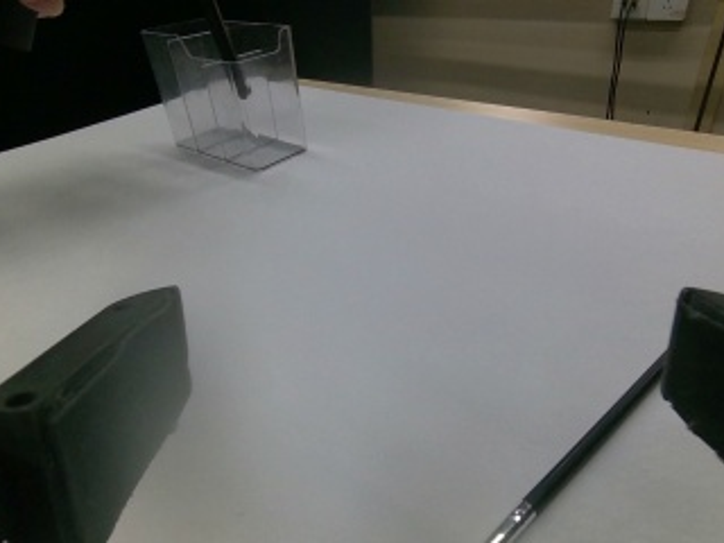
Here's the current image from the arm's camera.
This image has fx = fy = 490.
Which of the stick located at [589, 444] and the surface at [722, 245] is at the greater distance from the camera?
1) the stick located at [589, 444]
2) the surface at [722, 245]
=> 2
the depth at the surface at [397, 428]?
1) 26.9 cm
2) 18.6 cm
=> 2
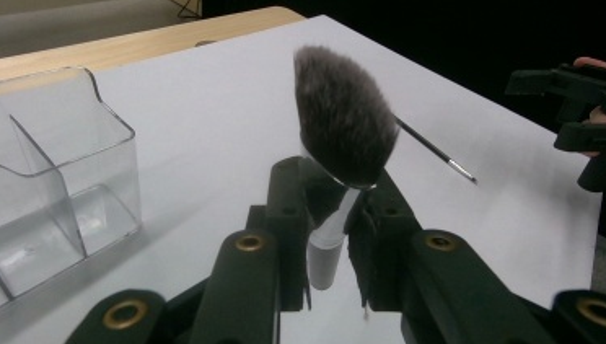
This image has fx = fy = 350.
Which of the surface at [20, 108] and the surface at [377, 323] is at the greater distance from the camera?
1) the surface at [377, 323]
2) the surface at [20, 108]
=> 1
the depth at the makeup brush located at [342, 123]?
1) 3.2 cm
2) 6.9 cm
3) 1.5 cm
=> 2
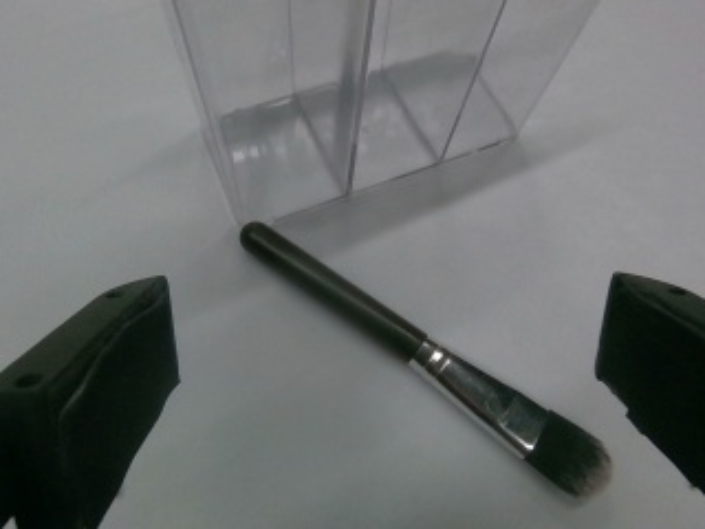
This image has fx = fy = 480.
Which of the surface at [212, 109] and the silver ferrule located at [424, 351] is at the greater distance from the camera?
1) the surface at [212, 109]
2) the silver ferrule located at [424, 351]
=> 2
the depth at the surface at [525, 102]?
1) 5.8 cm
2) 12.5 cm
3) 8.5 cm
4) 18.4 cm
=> 4
